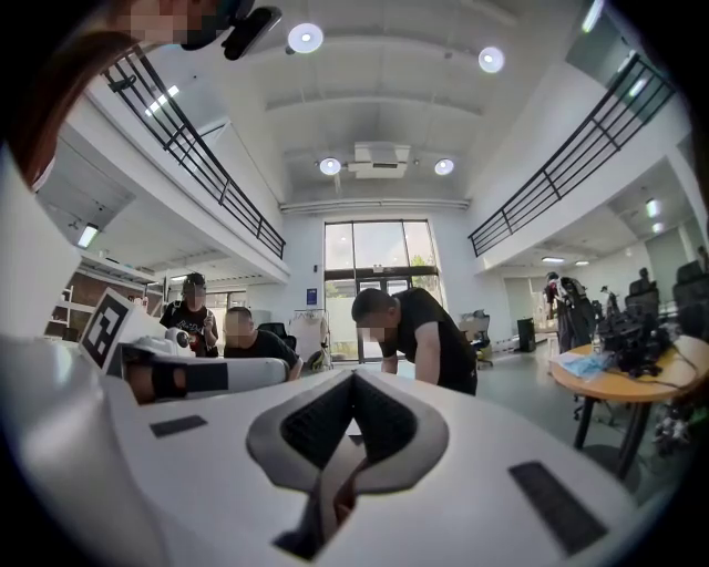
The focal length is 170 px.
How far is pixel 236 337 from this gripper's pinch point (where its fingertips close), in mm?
1159

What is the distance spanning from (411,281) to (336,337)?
101.86 inches

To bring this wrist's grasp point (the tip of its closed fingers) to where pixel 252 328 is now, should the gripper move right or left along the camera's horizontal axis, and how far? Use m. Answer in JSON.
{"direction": "left", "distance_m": 0.703}

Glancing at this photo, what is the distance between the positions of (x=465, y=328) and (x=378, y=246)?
10.424ft

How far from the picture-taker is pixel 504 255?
10.636ft

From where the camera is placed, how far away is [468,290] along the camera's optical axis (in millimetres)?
4256

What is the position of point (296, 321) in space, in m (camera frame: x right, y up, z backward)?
(-1.462, -0.935, -3.892)

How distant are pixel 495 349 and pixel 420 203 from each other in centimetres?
482.3

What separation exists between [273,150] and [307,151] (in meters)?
0.908

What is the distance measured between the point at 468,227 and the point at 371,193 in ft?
10.874

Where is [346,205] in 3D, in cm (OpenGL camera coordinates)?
(-28.9, 222.3, -449.9)

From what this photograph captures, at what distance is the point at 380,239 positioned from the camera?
490.5cm

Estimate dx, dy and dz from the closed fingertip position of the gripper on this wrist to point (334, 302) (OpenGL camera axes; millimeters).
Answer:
(-595, -473, -4348)

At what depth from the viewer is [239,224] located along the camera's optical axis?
7.963 ft

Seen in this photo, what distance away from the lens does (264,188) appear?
3.551 metres

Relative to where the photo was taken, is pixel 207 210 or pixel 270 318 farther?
pixel 270 318

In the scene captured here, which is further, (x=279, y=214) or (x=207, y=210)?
(x=279, y=214)

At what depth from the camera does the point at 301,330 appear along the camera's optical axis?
12.549 ft

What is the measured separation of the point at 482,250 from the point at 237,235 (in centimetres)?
597.6

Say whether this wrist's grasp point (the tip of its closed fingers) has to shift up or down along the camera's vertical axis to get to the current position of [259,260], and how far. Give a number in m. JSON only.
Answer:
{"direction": "up", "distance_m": 0.510}

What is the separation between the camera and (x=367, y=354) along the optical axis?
4.239 meters

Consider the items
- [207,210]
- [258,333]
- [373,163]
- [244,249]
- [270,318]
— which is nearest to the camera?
[258,333]

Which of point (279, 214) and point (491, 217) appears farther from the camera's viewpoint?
point (279, 214)

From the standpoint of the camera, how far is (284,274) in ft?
13.630

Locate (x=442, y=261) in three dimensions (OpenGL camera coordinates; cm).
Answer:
(249.1, 62.3, -450.2)

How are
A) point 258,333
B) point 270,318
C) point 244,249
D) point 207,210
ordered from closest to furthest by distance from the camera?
point 258,333 < point 207,210 < point 244,249 < point 270,318

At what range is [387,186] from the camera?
15.726 feet
